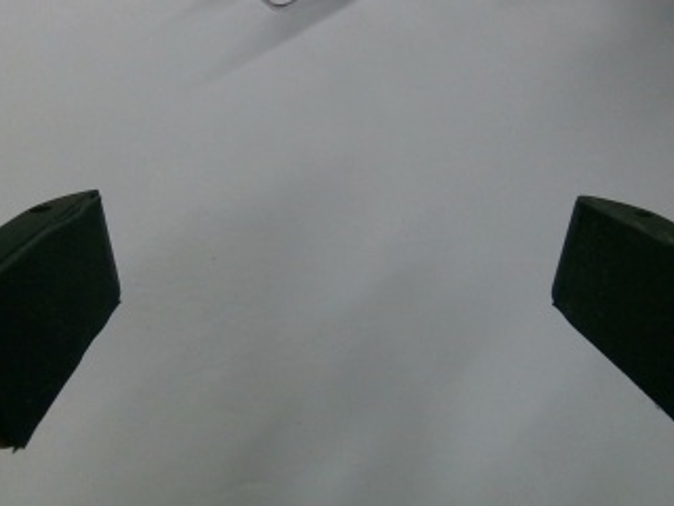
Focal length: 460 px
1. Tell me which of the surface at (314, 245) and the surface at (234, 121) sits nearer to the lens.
the surface at (314, 245)
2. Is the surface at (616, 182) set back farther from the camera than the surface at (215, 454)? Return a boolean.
true
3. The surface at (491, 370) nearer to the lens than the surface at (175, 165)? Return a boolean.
true
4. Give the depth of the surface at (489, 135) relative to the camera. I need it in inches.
8.9 inches
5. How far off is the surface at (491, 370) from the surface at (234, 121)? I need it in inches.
6.6 inches
